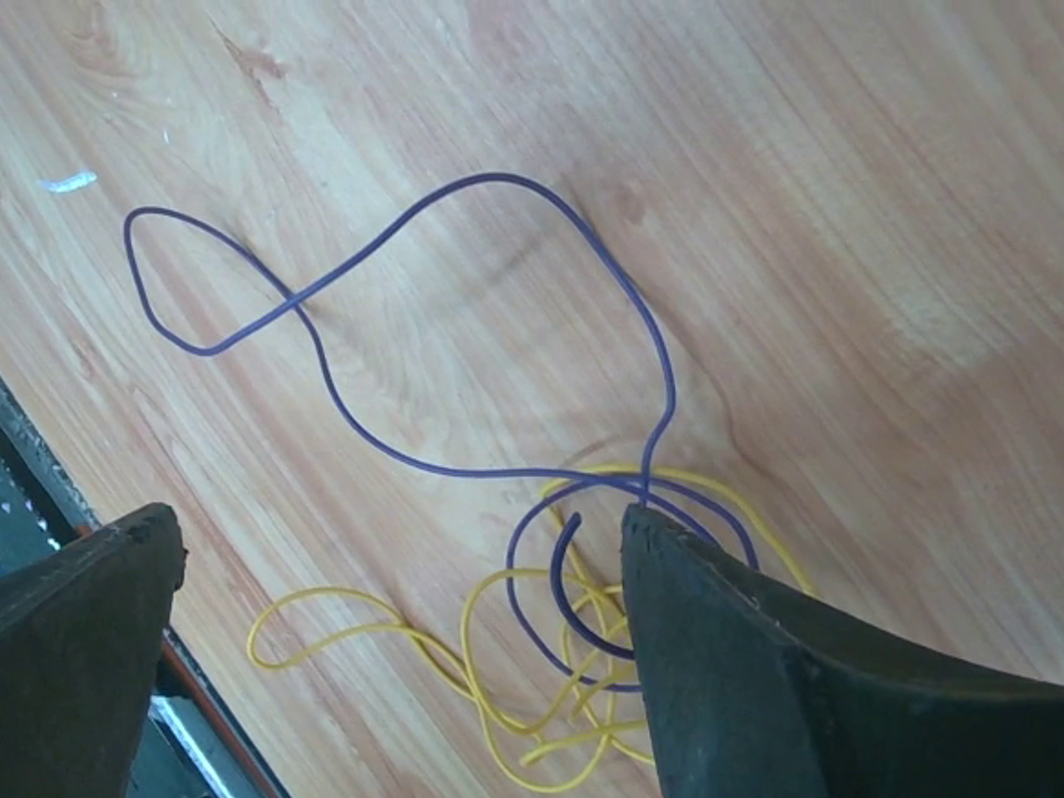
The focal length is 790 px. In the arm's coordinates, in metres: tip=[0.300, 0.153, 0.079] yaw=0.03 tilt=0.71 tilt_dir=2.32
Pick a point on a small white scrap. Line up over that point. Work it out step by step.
Small white scrap: pixel (84, 178)
Where the gripper would land: (534, 419)
Gap right in the picture ≈ -0.169 m
Gap up in the picture ≈ 0.058 m
Picture right, in the arm's axes = (cos(yaw), sin(yaw)) = (cos(0.03), sin(0.03)) = (1.000, 0.030)
Picture up, in the arm's axes = (-sin(yaw), cos(yaw)) = (-0.030, 1.000)
Move = gap right * picture right + gap up * picture up = -0.169 * (1.000, 0.030) + 0.058 * (-0.030, 1.000) = (-0.171, 0.053) m
Goal = tip + move = (0.300, 0.153) + (-0.171, 0.053) = (0.129, 0.206) m
Distance to move = sqrt((-0.171)^2 + 0.053^2) = 0.179 m
Lined up before the move (within 0.02 m)? 0.179 >= 0.02, so no
